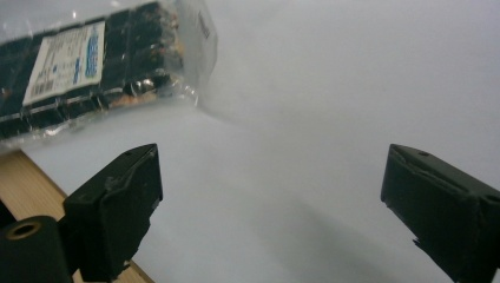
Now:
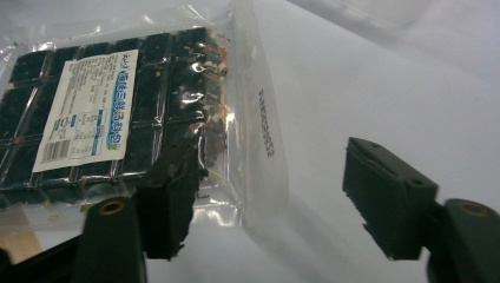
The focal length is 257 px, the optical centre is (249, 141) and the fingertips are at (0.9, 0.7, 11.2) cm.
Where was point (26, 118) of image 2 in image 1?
[12, 76]
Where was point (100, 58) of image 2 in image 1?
[73, 30]
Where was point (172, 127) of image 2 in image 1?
[138, 56]
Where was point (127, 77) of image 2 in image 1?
[98, 37]
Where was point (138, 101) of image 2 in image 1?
[108, 48]
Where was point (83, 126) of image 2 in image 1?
[64, 70]
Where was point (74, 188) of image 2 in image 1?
[60, 109]
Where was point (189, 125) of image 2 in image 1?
[151, 53]
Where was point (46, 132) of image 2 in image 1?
[32, 79]
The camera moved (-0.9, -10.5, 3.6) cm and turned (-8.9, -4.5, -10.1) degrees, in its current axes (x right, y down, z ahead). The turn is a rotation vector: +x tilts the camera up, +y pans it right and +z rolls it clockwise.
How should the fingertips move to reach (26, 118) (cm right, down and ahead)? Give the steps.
Same point in image 1: (12, 76)
Lens distortion: small
With the camera's turn undone = (12, 76) rotated by (8.9, 4.5, 10.1) degrees = (51, -2)
Disparity in y = -2 − 118 = -120 px
Pixels from centre = -2 − 141 = -143 px
Depth = (focal length × move down − pixels from centre × move ahead) / disparity = (257 × (-10.5) − (-143) × 3.6) / (-120) = (-2698.5 − (-514.8)) / (-120) = -2183.7 / (-120) = 18.2 cm
Right of the camera = (x − centre x) × depth / focal length = (26 − 249) × 18.2 / 257 = -15.8 cm
Down from the camera = (y − centre y) × depth / focal length = (118 − 141) × 18.2 / 257 = -1.6 cm
From the fingertips = (right, down, depth) − fingertips = (-15.8, -1.6, 18.2) − (0.9, 0.7, 11.2) = (-16.7, -2.3, 7.0) cm
Would closing now pinch that exact spot? no
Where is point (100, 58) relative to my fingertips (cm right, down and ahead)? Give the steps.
Same point in image 1: (73, 30)
Lens distortion: small
With the camera's turn undone = (73, 30) rotated by (8.9, 4.5, 10.1) degrees = (113, -44)
Disparity in y = -44 − 58 = -102 px
Pixels from centre = -44 − 141 = -185 px
Depth = (focal length × move down − pixels from centre × move ahead) / disparity = (257 × (-10.5) − (-185) × 3.6) / (-102) = (-2698.5 − (-666)) / (-102) = -2032.5 / (-102) = 19.9 cm
Right of the camera = (x − centre x) × depth / focal length = (100 − 249) × 19.9 / 257 = -11.5 cm
Down from the camera = (y − centre y) × depth / focal length = (58 − 141) × 19.9 / 257 = -6.4 cm
From the fingertips = (right, down, depth) − fingertips = (-11.5, -6.4, 19.9) − (0.9, 0.7, 11.2) = (-12.4, -7.1, 8.7) cm
Would closing now pinch that exact spot? no
